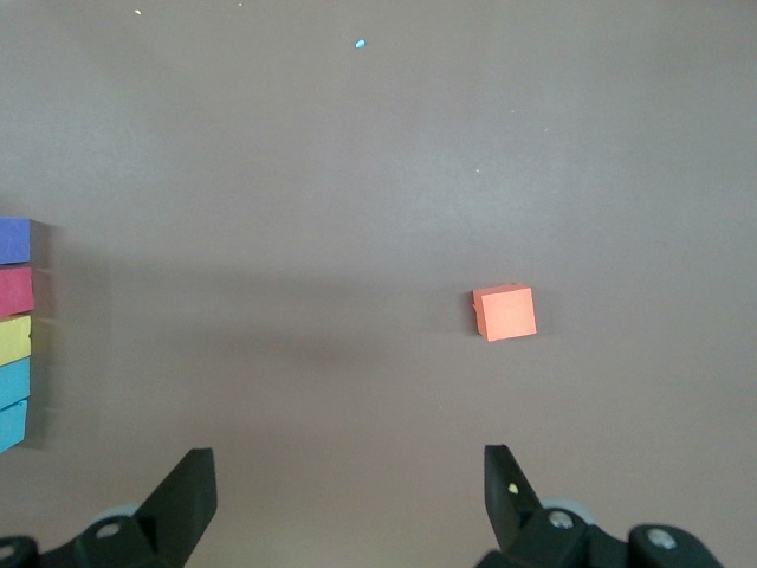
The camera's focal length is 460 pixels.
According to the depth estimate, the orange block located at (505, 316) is 56.4cm from the camera.
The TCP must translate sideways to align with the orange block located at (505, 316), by 16.8cm to the right.
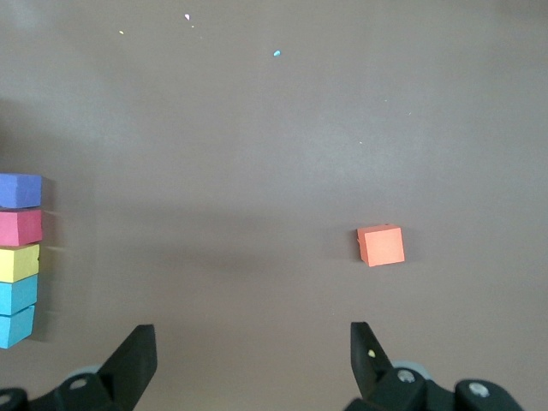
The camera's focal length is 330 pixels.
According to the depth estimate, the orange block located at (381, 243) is 55.9cm from the camera.
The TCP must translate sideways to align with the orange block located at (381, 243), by 19.2cm to the right.
